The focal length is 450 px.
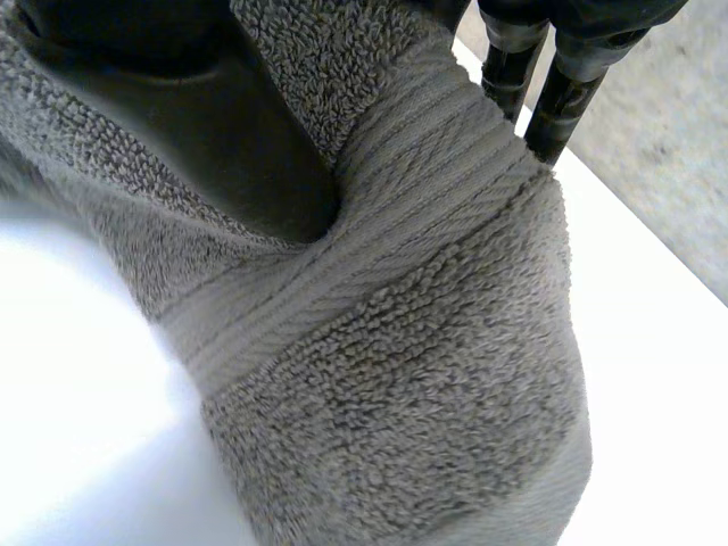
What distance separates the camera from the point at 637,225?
1.922ft

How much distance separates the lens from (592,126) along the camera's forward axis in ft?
2.05

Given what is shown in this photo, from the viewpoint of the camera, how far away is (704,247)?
566 mm

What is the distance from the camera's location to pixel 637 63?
57.1 centimetres

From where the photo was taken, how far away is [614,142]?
0.61 m

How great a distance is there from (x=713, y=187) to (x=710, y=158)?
0.115ft

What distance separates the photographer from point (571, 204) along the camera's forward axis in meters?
0.53

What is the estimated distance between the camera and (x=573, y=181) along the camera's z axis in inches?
22.63

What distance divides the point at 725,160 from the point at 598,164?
0.14 m

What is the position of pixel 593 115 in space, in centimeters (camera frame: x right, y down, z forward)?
(32.5, -21.5, 62.0)

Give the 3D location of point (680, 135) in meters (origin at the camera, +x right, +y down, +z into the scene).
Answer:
(0.403, -0.168, 0.557)

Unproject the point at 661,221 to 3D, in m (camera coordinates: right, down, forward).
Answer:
(0.402, -0.064, 0.592)

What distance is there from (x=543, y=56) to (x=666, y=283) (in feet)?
1.20

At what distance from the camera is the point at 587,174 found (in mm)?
614

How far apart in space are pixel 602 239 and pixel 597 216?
52mm

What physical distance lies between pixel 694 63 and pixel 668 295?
287 millimetres

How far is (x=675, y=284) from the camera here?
20.24 inches
